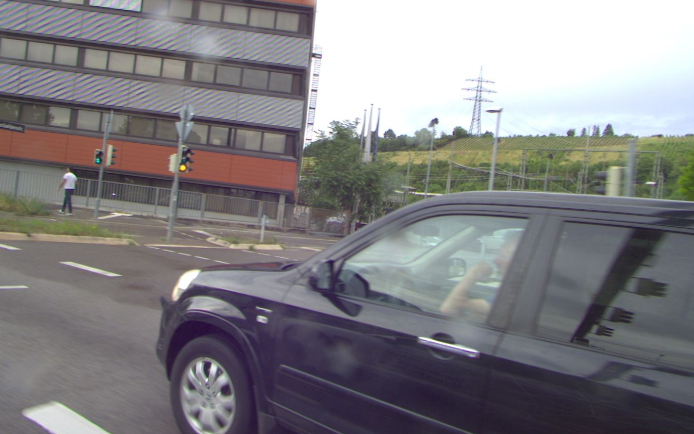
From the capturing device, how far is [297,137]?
3298 centimetres

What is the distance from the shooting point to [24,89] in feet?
97.1

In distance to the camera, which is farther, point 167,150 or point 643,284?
point 167,150

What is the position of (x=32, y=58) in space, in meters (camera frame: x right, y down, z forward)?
(-21.02, -10.22, 30.12)

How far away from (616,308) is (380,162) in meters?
29.4

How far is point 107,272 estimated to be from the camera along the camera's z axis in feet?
26.7

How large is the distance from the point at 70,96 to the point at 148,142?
5.94m

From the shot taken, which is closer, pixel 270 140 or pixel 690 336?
pixel 690 336

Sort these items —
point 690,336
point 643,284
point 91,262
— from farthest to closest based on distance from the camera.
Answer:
point 91,262
point 690,336
point 643,284

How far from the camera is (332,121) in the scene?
32.3 meters

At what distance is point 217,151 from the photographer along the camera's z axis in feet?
101

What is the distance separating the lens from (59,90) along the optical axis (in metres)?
29.8

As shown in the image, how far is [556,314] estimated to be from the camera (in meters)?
3.18

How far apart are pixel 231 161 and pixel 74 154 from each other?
33.8 ft

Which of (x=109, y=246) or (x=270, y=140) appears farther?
(x=270, y=140)

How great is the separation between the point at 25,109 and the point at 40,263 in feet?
92.2

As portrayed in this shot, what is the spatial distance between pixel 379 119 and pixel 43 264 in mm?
27436

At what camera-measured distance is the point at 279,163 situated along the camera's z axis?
3123 centimetres

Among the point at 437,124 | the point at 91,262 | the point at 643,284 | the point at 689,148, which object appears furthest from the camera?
the point at 437,124

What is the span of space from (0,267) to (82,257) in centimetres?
219

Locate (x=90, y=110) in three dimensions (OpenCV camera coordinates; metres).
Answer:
(-17.02, -6.79, 30.29)

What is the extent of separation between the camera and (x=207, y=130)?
3135 centimetres

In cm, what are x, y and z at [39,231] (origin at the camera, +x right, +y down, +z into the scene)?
(-798, 36, 1177)
